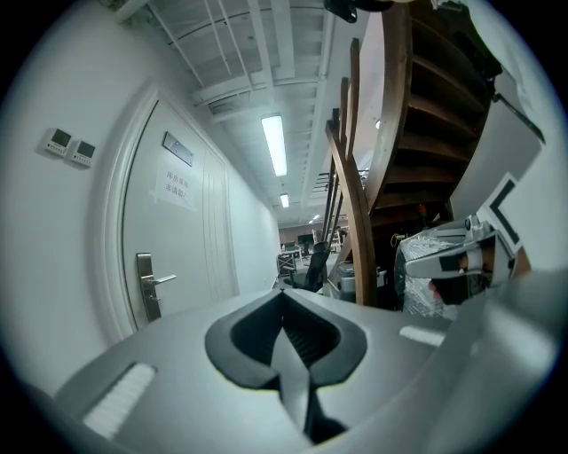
distance from camera to the surface at (321,253)? I need it in mm. Leave out the unit.
1799
distance from camera to the surface at (403,270)? I need it in mm. Leave out the unit.
723
distance from camera to the surface at (368,178)? I need it in mm. Leave out the unit.
956
distance from camera to the surface at (273,272)? I need it in mm. Leave out the unit.
3244
distance from camera to the surface at (308,105)? I need it in mm. Leave out the unit.
1173
distance from camera to the surface at (397,177)? I need it in mm. Leave out the unit.
796
